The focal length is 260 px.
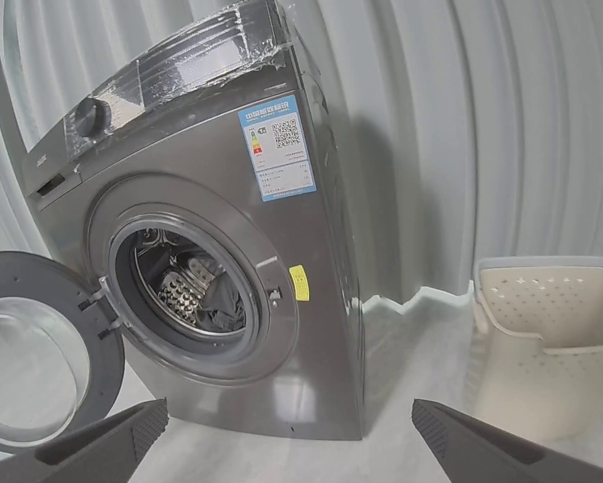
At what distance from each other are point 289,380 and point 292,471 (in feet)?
0.925

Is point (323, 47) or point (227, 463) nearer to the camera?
point (227, 463)

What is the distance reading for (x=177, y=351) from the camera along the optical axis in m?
0.499

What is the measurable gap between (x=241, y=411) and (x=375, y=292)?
0.696m

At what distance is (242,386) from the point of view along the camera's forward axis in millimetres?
490

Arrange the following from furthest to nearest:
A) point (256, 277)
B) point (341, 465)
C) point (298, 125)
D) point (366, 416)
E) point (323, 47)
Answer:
point (323, 47) → point (366, 416) → point (341, 465) → point (256, 277) → point (298, 125)

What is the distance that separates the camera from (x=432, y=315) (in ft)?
2.946

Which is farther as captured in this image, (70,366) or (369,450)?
(369,450)

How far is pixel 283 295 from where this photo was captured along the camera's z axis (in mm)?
381

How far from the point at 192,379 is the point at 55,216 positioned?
18.34 inches

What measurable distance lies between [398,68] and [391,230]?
531mm

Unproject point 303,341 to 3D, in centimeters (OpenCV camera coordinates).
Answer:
(0.5, 16.2, 40.6)

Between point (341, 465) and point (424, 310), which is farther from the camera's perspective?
point (424, 310)

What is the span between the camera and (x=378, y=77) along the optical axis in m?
0.707

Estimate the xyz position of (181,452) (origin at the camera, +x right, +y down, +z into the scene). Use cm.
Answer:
(-33.7, 59.5, 55.4)

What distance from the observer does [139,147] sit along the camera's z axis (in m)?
0.314

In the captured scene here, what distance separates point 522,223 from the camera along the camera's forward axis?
0.810m

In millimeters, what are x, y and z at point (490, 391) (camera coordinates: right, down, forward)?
(368, 274, 390)

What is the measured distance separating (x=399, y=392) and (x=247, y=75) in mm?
780

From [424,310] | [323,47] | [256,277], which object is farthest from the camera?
[424,310]

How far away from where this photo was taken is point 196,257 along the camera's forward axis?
76.0 centimetres

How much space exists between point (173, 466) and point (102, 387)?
324 millimetres

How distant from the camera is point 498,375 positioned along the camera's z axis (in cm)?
36.8
